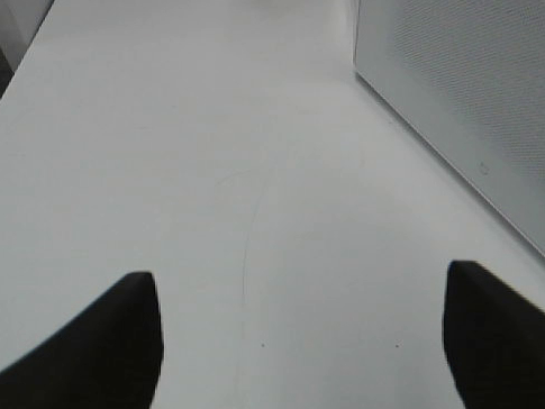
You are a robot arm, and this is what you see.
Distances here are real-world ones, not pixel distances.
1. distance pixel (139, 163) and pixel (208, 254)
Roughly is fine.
116 millimeters
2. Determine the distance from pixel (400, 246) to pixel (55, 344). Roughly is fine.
354 millimeters
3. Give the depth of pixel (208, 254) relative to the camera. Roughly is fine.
426 millimeters
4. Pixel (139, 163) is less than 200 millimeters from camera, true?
no
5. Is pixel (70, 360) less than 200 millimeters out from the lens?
yes
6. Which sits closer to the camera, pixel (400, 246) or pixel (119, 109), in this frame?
pixel (400, 246)
